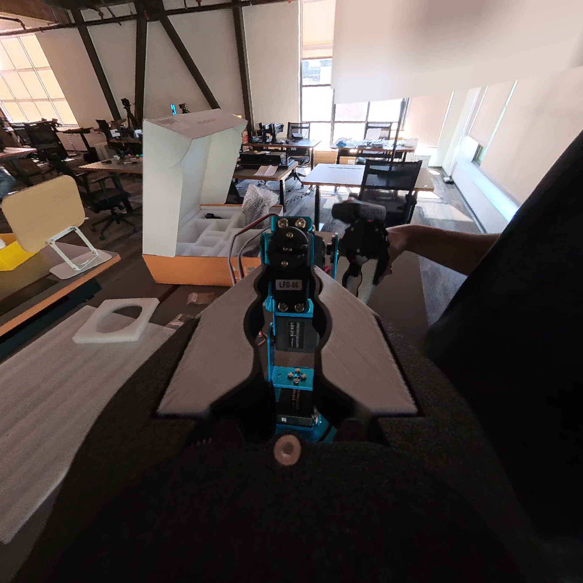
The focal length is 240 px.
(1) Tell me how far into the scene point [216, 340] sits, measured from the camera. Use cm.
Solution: Looking through the camera, point [216, 340] is about 8.4cm away.
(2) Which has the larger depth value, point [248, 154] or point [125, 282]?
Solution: Of the pair point [248, 154] and point [125, 282], the one farther out is point [248, 154].
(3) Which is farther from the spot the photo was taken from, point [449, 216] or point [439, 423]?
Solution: As for point [449, 216] and point [439, 423], the farther away is point [449, 216].
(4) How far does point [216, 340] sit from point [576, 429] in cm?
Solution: Going straight from point [576, 429] to point [216, 340] covers 27.1cm.
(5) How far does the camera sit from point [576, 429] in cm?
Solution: As far as I can tell, point [576, 429] is 18.2cm from the camera.
